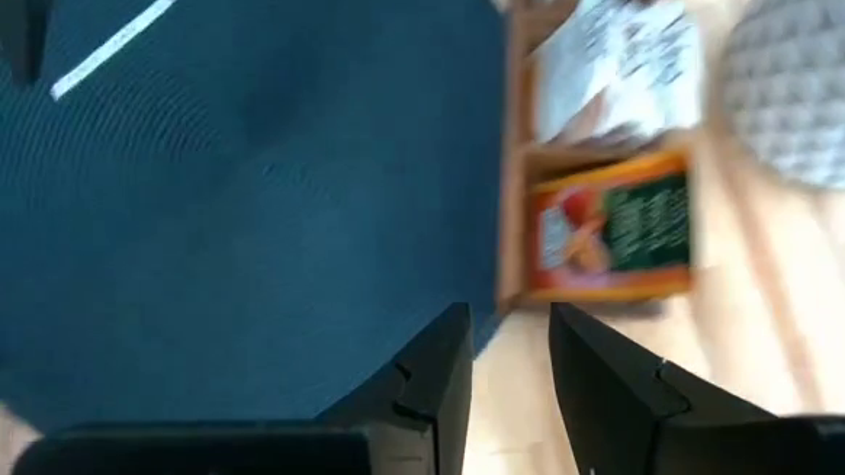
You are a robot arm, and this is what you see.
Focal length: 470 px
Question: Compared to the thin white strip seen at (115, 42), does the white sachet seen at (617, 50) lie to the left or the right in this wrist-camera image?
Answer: Right

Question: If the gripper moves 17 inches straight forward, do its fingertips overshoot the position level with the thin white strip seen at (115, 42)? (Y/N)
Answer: Y

